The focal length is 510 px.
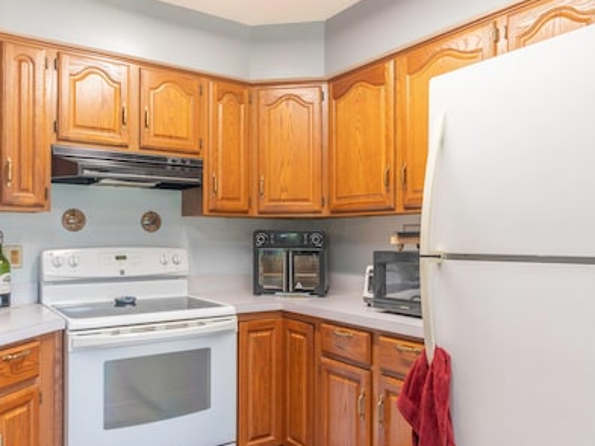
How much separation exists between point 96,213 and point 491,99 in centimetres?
209

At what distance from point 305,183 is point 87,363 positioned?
4.75 ft

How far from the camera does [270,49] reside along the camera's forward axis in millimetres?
2958

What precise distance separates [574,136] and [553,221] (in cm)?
19

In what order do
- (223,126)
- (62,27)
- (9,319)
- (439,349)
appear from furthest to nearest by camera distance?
(223,126) → (62,27) → (9,319) → (439,349)

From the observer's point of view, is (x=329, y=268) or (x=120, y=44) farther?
(x=329, y=268)

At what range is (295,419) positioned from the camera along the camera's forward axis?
255 cm

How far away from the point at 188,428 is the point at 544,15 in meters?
2.20

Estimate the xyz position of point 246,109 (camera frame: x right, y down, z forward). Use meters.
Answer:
(-0.29, -0.64, 2.92)

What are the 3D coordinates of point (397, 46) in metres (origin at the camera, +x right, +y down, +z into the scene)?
(0.47, -0.84, 2.47)

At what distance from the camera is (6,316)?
2.08 meters

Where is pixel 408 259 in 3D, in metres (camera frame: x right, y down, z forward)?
(0.47, 0.16, 2.21)

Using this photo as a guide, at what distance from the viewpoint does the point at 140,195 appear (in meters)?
2.85

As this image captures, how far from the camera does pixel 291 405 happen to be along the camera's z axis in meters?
2.59

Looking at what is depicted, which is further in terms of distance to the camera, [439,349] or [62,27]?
[62,27]

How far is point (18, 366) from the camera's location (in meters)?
1.84

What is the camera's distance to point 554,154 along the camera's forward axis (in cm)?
119

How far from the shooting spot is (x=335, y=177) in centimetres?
282

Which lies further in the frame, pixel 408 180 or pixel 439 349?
pixel 408 180

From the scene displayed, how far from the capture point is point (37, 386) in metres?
1.93

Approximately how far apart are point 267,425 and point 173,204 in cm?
132

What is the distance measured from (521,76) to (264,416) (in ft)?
6.55

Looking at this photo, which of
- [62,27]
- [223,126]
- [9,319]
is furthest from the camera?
[223,126]
